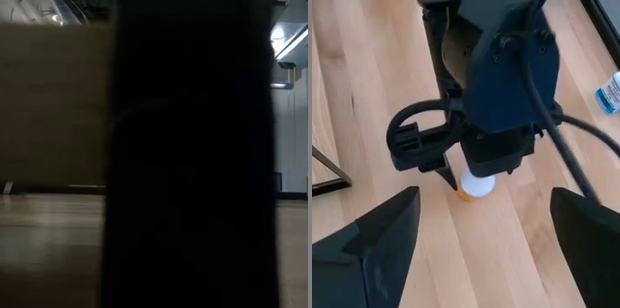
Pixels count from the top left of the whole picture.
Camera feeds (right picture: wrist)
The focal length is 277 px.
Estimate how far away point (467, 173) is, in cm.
34.8
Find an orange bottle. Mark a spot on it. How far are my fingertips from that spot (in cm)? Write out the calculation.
Where the fingertips would meet: pixel (486, 196), depth ≈ 10.9 cm
Orange bottle: pixel (475, 186), depth ≈ 34.2 cm
Ahead = object depth - fingertip depth = 34.2 - 10.9 = 23.3 cm
Right of the fingertips ≈ 1.0 cm
Down from the fingertips ≈ 2.6 cm
Total distance = sqrt(ahead^2 + right^2 + down^2) = sqrt(23.3^2 + 1.0^2 + 2.6^2) = 23.5 cm
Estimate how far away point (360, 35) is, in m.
0.47
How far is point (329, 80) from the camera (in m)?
0.44
